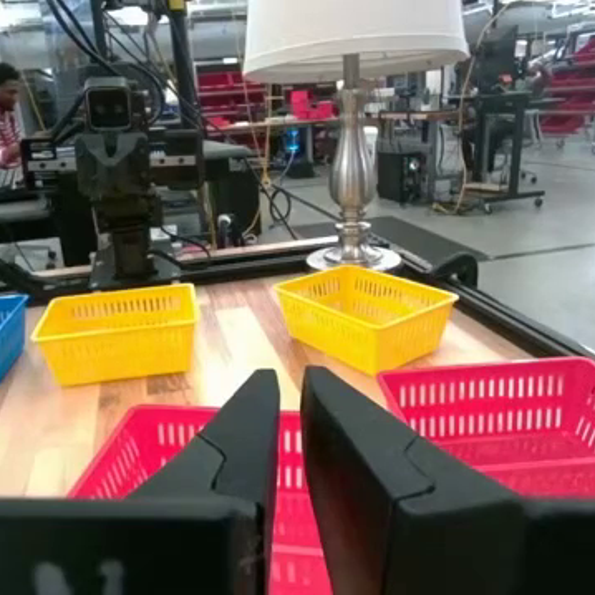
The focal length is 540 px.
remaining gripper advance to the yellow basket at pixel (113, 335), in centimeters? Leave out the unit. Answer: 35.9
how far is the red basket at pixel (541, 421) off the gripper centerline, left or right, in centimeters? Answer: right 20.2
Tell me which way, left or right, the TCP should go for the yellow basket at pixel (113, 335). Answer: left
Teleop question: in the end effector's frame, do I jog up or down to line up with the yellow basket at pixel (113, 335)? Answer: down
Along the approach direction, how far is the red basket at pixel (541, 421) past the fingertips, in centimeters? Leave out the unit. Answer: 23.1
